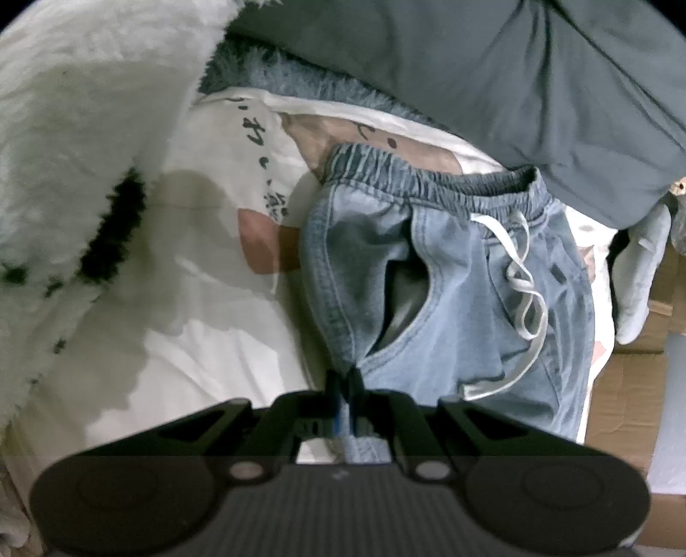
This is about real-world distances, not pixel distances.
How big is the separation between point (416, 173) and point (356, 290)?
0.108m

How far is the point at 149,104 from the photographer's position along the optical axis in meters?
0.063

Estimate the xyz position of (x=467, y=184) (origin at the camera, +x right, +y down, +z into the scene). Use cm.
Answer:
(12.4, -11.7, 27.6)

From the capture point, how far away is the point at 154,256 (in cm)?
14.1

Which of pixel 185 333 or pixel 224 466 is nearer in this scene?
pixel 224 466

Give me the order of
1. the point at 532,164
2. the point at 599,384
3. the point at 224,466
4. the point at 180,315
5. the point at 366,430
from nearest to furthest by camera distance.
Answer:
the point at 224,466 < the point at 366,430 < the point at 180,315 < the point at 532,164 < the point at 599,384

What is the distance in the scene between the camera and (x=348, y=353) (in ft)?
0.502

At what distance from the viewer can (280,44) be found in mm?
173

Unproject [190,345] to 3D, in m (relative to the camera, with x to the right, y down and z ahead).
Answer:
(-0.076, 0.020, 0.150)

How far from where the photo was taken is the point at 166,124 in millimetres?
82

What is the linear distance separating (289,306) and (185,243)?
0.224 ft

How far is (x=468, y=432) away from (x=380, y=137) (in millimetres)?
230

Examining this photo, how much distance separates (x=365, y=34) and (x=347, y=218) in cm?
13.5

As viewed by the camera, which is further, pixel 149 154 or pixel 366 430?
pixel 366 430

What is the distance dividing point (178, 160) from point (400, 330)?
0.153 m

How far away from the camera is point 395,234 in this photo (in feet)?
0.653

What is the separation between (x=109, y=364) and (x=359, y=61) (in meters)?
0.257

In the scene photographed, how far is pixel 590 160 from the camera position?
260 mm

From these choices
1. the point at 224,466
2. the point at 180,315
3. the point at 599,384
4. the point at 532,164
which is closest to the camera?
the point at 224,466

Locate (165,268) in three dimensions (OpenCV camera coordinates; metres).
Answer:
(-0.087, -0.019, 0.144)

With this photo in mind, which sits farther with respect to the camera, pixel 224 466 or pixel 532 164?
pixel 532 164

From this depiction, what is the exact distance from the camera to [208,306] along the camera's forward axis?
0.155m

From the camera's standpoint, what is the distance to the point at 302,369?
0.184 metres
